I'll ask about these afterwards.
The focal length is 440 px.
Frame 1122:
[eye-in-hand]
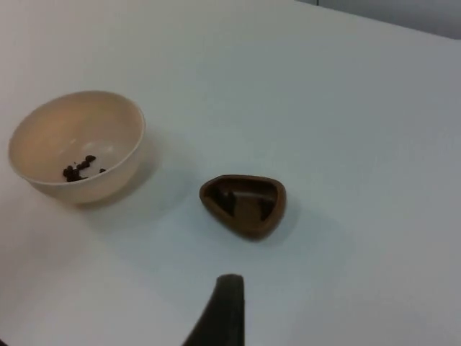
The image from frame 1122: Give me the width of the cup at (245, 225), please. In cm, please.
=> My estimate is 8.9 cm.
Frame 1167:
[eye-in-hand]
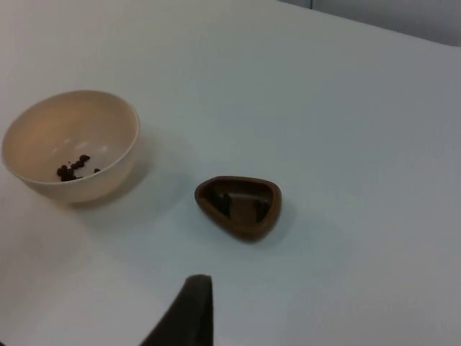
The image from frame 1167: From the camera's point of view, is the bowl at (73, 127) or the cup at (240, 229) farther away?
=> The bowl is more distant.
